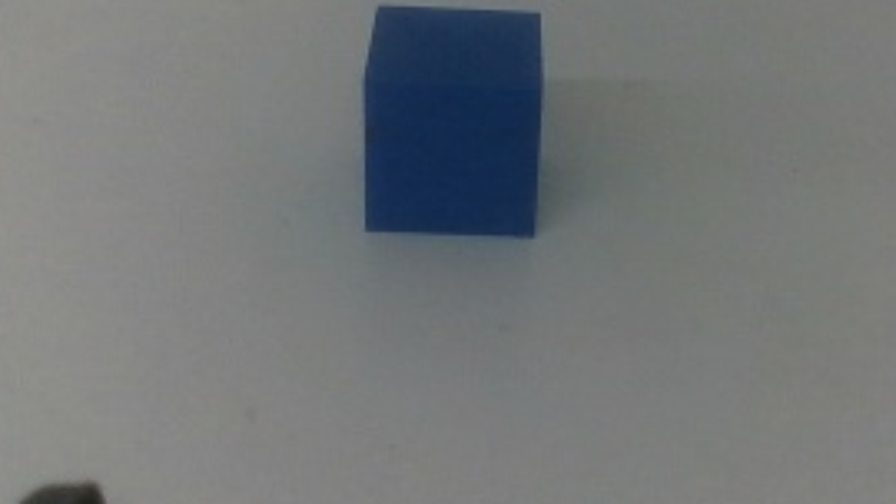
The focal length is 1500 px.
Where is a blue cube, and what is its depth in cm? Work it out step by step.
Pixel: (456, 121)
Endpoints: (452, 8), (452, 233)
Size in pixels = 233 - 8 = 225 px
Physical size ≈ 6.8 cm
Depth = focal length * physical size / size in pixels = 1500 * 6.8 / 225 = 45.3 cm
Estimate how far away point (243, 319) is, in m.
0.40
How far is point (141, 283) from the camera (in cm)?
41.5
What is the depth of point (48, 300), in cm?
40.5
